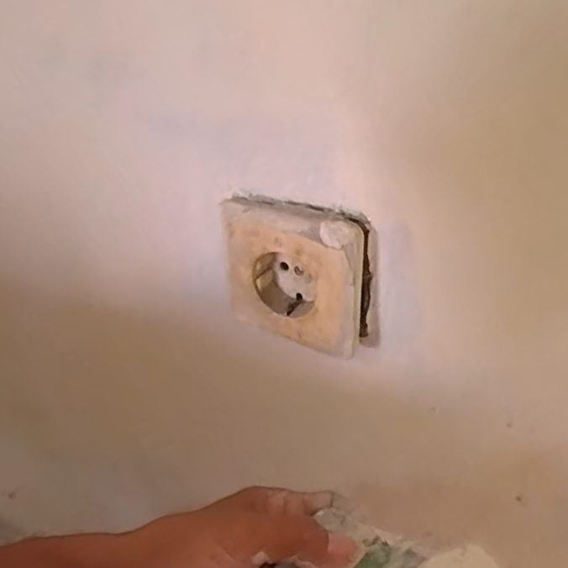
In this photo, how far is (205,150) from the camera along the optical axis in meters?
0.311

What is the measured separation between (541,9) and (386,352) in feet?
0.630

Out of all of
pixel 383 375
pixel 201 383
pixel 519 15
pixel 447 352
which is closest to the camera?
pixel 519 15

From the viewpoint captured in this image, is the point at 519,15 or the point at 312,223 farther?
the point at 312,223

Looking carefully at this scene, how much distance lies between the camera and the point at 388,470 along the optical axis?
1.356 ft

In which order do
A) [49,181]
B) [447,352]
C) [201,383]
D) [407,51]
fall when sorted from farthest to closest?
1. [201,383]
2. [49,181]
3. [447,352]
4. [407,51]

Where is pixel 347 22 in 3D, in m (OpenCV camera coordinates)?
(0.026, -0.106, 0.238)

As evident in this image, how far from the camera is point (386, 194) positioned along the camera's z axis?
0.276 m

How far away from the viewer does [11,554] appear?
32.1cm

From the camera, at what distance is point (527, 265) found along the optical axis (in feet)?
0.866

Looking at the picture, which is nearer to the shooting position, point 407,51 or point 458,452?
point 407,51

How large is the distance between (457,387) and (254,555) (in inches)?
5.65

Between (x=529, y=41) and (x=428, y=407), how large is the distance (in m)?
0.216

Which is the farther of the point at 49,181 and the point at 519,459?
the point at 49,181

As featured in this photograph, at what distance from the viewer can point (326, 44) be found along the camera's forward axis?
247 mm

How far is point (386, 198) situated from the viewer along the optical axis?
0.277m

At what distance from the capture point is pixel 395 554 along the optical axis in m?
0.285

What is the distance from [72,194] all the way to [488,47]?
0.928ft

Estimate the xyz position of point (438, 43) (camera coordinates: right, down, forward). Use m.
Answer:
(0.060, -0.093, 0.228)

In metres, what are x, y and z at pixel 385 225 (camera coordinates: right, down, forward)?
(0.049, -0.028, 0.286)

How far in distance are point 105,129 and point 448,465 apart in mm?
295

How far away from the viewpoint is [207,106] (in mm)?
294

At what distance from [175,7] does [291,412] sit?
28.0 cm
